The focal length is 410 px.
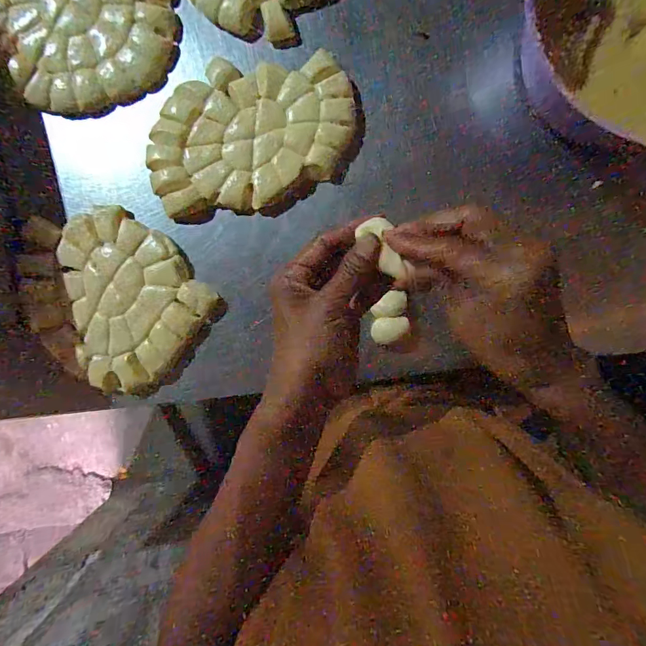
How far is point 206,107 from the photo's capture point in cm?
46.8

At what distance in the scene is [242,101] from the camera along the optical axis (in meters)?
0.466

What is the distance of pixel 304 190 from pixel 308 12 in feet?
0.681

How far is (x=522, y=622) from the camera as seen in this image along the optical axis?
0.321m

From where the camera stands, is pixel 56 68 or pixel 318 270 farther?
pixel 56 68

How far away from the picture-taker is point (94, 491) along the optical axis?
59.75 inches

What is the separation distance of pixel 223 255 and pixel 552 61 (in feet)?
1.397

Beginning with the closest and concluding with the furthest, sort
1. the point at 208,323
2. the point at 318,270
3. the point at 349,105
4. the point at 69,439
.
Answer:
the point at 318,270 → the point at 349,105 → the point at 208,323 → the point at 69,439

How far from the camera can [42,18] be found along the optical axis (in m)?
0.471

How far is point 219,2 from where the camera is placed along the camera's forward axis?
1.501 ft

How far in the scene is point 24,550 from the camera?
5.456ft

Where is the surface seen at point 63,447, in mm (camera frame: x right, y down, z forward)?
(-937, 443, 1504)

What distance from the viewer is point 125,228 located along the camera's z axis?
489 millimetres

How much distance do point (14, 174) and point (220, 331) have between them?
32.8 cm

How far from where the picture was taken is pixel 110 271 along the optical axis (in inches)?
19.28

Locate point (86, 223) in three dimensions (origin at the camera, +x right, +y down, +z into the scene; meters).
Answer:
(-0.284, -0.120, 0.487)

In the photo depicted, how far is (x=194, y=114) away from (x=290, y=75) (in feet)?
0.395

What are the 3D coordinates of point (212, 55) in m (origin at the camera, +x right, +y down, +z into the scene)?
(-0.132, -0.318, 0.473)

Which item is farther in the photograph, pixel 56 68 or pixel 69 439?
pixel 69 439

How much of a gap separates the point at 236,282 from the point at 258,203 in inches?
3.84

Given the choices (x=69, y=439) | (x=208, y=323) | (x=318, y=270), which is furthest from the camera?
(x=69, y=439)

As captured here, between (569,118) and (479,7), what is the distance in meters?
0.164
